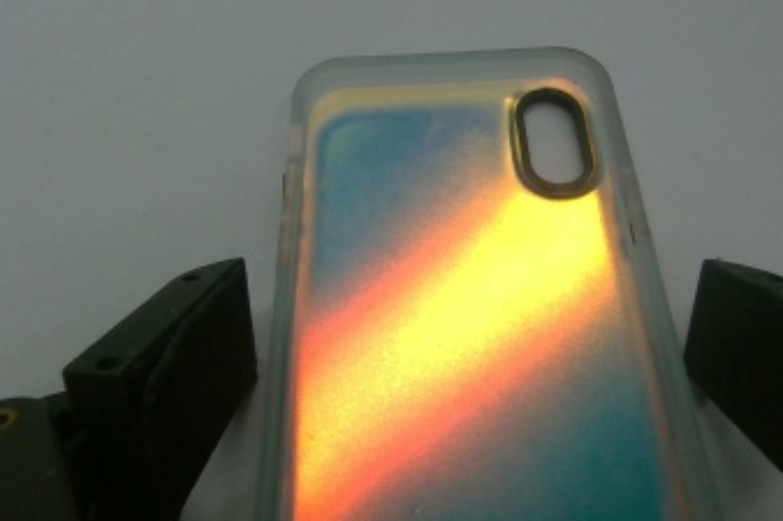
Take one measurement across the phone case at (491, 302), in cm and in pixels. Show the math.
True size ~ 8.1 cm
Edges: (276, 302), (666, 302)
Size in pixels = 666 - 276 = 390 px
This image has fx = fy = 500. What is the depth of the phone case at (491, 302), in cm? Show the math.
Depth = focal length * true size / size in pixels = 500 * 8.1 / 390 = 10.4 cm
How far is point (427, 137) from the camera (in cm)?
12.3
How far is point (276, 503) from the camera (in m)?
0.089
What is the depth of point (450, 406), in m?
0.095
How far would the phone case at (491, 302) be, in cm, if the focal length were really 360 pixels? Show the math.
Depth = focal length * true size / size in pixels = 360 * 8.1 / 390 = 7.5 cm
